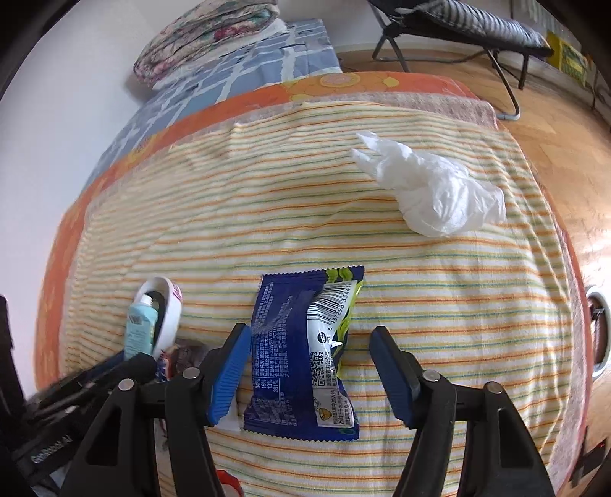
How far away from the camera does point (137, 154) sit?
340mm

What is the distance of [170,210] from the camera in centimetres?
20.0

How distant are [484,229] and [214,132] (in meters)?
0.283

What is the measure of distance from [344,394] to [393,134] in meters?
0.197

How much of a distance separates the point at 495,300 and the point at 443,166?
3.39 inches

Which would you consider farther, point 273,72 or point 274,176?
point 273,72

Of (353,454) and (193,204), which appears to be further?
(193,204)

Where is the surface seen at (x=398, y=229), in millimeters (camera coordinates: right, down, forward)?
(57, -23, 139)

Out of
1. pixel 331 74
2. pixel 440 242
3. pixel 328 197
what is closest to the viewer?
pixel 440 242

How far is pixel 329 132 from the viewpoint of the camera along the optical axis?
18.7cm

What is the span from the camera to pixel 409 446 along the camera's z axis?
3.65 inches

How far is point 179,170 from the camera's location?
8.80 inches

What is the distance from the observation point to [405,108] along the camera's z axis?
0.183 metres

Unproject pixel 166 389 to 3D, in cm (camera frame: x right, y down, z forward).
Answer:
(-4.9, 4.3, 6.3)

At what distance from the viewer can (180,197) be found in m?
0.203

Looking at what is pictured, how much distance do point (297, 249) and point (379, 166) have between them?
0.239 ft

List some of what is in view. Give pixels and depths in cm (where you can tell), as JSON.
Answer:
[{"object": "folding chair", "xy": [458, 23]}, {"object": "crumpled white plastic bag", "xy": [431, 195], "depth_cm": 10.9}, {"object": "blue snack wrapper", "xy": [290, 367], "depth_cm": 10.4}]

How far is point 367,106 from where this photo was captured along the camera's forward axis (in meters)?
0.190
